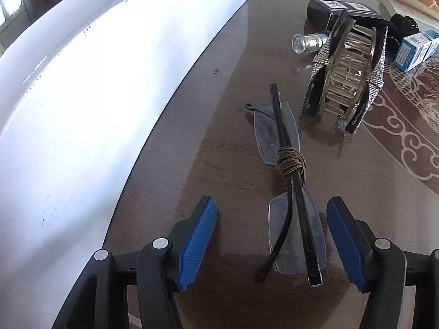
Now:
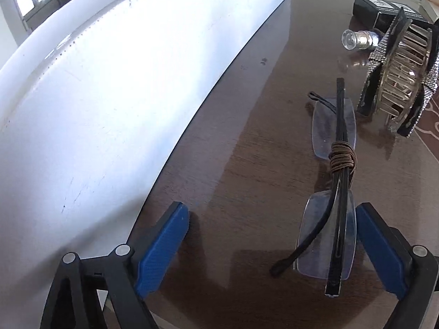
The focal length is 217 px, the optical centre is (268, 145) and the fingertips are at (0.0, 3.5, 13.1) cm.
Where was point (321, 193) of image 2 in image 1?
[280, 195]
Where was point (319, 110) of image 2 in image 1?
[260, 119]
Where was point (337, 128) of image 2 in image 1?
[279, 134]
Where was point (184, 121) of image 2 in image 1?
[144, 136]
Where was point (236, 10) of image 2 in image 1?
[188, 25]
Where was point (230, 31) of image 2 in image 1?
[183, 46]
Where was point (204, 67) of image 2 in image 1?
[159, 83]
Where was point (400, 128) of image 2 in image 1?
[347, 126]
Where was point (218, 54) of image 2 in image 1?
[171, 69]
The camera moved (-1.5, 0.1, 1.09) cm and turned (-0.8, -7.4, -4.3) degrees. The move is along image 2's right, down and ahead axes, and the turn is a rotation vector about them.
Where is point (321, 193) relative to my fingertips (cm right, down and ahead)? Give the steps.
In image 1: (280, 195)
Lens distortion: too large to triangulate
Depth by eye ≈ 12.4 cm
Right of the camera = (x - centre x) × depth / focal length = (321 - 268) × 12.4 / 217 = 3.0 cm
Down from the camera = (y - centre y) × depth / focal length = (193 - 145) × 12.4 / 217 = 2.7 cm
From the fingertips = (right, down, depth) - fingertips = (3.0, 2.7, 12.4) - (0.0, 3.5, 13.1) = (3.0, -0.8, -0.7) cm
Between the fingers? maybe
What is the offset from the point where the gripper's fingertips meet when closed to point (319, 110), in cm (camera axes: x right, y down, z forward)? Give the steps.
In image 1: (260, 119)
Lens distortion: too large to triangulate
Depth by eye ≈ 15.8 cm
Right of the camera = (x - centre x) × depth / focal length = (319 - 268) × 15.8 / 217 = 3.7 cm
Down from the camera = (y - centre y) × depth / focal length = (110 - 145) × 15.8 / 217 = -2.5 cm
From the fingertips = (right, down, depth) - fingertips = (3.7, -2.5, 15.8) - (0.0, 3.5, 13.1) = (3.7, -6.0, 2.7) cm
Between the fingers? no
